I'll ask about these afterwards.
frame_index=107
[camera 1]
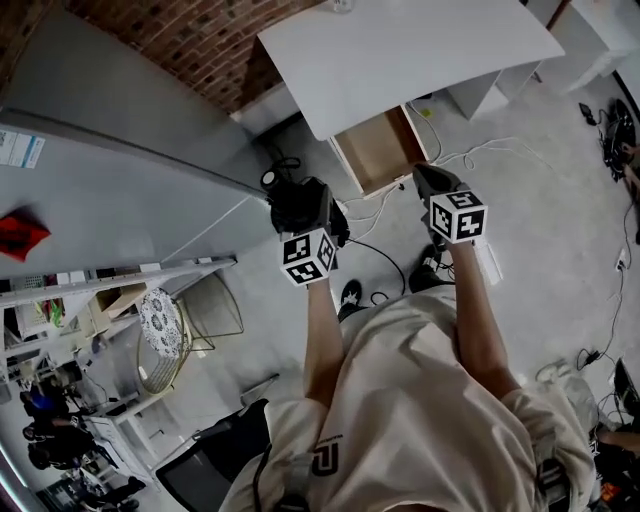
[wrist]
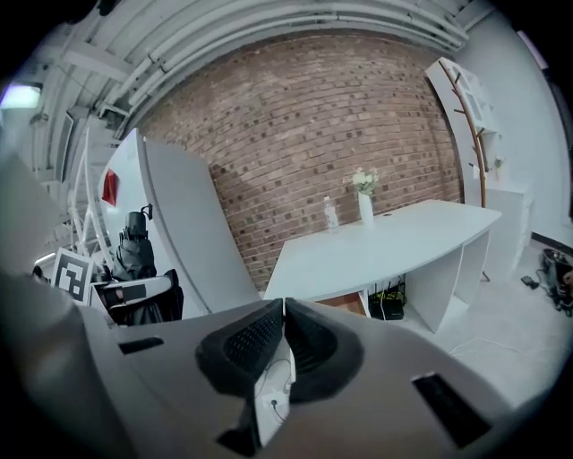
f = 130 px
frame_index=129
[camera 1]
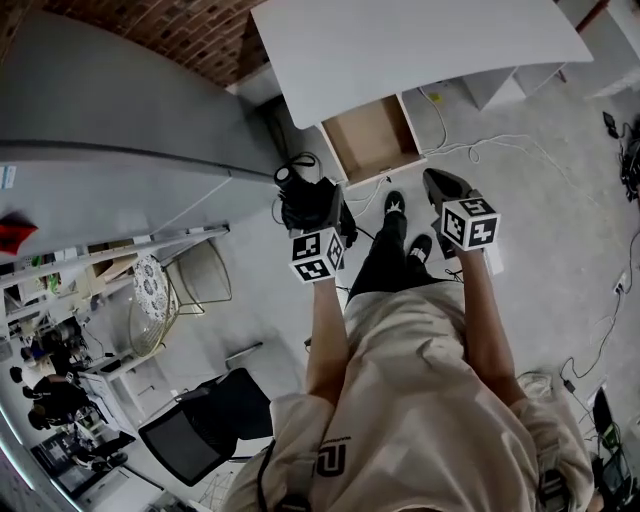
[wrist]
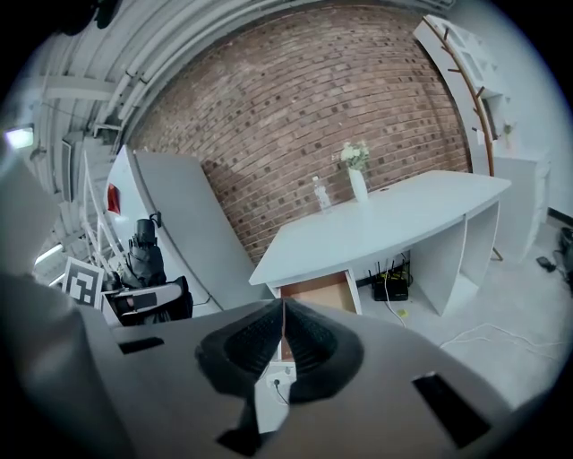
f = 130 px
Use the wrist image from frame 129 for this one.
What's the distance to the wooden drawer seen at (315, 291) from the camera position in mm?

557

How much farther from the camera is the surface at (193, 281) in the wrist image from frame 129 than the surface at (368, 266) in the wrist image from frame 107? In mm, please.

120

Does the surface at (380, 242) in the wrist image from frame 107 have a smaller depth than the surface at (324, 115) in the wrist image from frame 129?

yes

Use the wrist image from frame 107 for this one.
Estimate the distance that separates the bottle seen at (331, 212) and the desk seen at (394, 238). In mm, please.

352

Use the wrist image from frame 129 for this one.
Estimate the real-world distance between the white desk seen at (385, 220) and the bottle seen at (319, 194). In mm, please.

387

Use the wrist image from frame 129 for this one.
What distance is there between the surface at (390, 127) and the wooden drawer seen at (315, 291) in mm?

1083

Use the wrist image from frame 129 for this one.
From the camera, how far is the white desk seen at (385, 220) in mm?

420

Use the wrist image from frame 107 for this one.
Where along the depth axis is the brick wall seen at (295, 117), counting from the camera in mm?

732

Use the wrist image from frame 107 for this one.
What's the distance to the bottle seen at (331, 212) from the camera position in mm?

744

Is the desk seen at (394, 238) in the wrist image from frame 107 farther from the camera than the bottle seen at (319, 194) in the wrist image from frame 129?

no

